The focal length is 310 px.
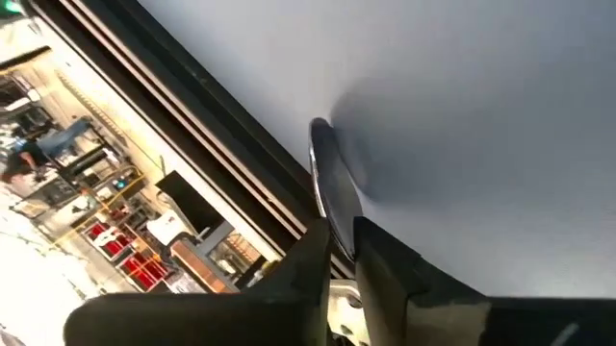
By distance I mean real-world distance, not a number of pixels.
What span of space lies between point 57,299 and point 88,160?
1647mm

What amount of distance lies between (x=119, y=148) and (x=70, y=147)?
547 millimetres

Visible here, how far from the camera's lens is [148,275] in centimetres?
369.7

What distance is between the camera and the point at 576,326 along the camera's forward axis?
0.035 m

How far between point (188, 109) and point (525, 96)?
122 millimetres

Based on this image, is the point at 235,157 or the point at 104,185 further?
the point at 104,185

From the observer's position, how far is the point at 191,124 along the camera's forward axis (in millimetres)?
143

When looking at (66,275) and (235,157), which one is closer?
(235,157)

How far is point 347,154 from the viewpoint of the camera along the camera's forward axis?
0.110 metres

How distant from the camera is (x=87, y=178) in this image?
384.4 cm

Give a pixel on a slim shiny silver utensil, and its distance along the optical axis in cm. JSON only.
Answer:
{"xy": [323, 178], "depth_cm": 9.5}

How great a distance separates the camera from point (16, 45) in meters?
2.796

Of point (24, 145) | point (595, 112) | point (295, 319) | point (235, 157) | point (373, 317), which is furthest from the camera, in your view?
point (24, 145)

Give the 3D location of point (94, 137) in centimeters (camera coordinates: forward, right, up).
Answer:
(390.1, -273.2, 48.2)

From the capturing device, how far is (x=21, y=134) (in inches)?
140.02

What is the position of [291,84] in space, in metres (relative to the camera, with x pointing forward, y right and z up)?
(0.104, -0.007, 0.031)

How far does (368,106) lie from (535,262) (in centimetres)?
6.6

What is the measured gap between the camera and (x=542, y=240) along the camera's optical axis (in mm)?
82
